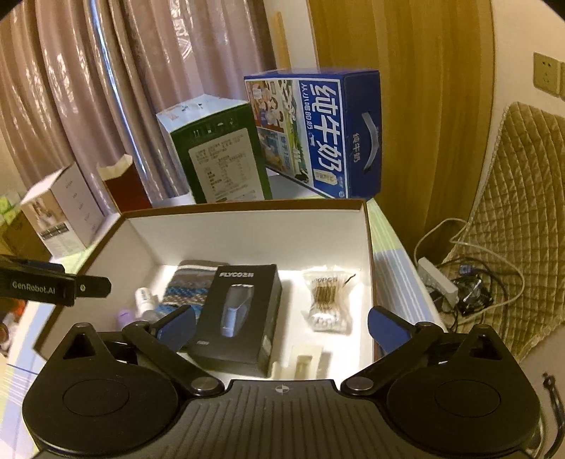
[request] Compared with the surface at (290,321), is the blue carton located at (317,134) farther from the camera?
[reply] yes
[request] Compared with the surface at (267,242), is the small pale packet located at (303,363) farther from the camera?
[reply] no
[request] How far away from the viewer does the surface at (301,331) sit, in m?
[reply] 0.295
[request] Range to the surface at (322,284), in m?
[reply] 0.305
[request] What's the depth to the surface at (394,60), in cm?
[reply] 41.5
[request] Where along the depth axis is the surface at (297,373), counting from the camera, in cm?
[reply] 25.2
